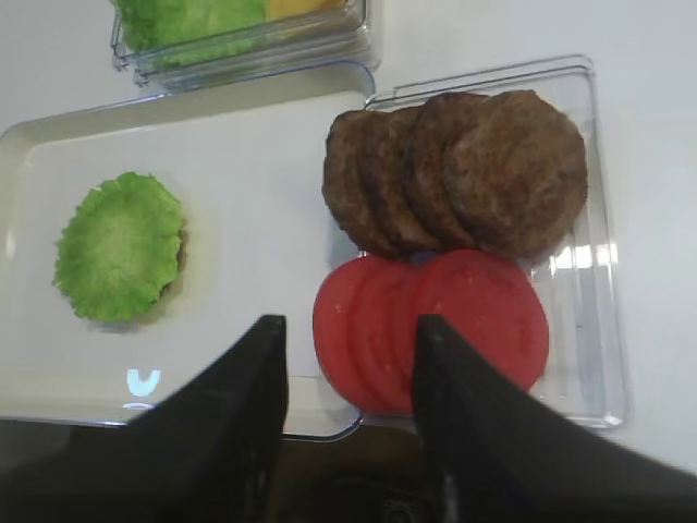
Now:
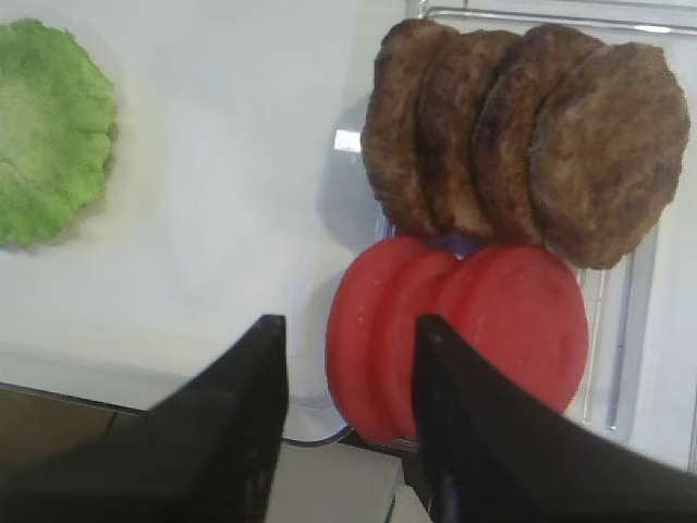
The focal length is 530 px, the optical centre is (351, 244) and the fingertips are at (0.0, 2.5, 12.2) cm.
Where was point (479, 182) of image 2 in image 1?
[413, 206]
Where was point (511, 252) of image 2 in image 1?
[451, 254]
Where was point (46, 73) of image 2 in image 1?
[139, 204]
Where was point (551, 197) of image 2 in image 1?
[464, 205]
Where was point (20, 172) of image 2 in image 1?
[124, 272]
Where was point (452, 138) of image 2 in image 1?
[383, 178]
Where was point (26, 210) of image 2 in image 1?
[128, 297]
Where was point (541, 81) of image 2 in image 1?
[440, 128]
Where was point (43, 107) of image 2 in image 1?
[138, 226]
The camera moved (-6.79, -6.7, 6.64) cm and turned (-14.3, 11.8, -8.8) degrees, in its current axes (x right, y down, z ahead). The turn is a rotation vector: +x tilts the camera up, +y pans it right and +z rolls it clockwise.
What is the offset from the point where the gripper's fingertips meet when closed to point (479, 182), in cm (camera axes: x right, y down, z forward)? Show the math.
In image 1: (413, 206)
Lens distortion: small
Corrected for the turn = (413, 206) rotated by (14.3, -11.8, 8.8) degrees = (320, 70)
Disparity in x = 320 − 479 = -159 px
Pixels from centre = 320 − 351 = -31 px
Depth = (focal length × move right − pixels from centre × move ahead) / disparity = (530 × (-6.79) − (-31) × 6.64) / (-159) = (-3598.7 − (-205.84)) / (-159) = -3392.86 / (-159) = 21.3 cm
Right of the camera = (x − centre x) × depth / focal length = (479 − 351) × 21.3 / 530 = 5.1 cm
Down from the camera = (y − centre y) × depth / focal length = (182 − 244) × 21.3 / 530 = -2.5 cm
Offset = (right, down, depth) − fingertips = (5.1, -2.5, 21.3) − (0.0, 2.5, 12.2) = (5.1, -5.0, 9.1) cm
Would the fingertips close on that exact spot? no
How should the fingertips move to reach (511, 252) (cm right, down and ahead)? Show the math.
In image 1: (451, 254)
Lens distortion: small
Corrected for the turn = (451, 254) rotated by (14.3, -11.8, 8.8) degrees = (349, 128)
Disparity in x = 349 − 511 = -162 px
Pixels from centre = 349 − 351 = -2 px
Depth = (focal length × move right − pixels from centre × move ahead) / disparity = (530 × (-6.79) − (-2) × 6.64) / (-162) = (-3598.7 − (-13.28)) / (-162) = -3585.42 / (-162) = 22.1 cm
Right of the camera = (x − centre x) × depth / focal length = (511 − 351) × 22.1 / 530 = 6.7 cm
Down from the camera = (y − centre y) × depth / focal length = (252 − 244) × 22.1 / 530 = 0.3 cm
Offset = (right, down, depth) − fingertips = (6.7, 0.3, 22.1) − (0.0, 2.5, 12.2) = (6.7, -2.2, 9.9) cm
Would the fingertips close on that exact spot? no
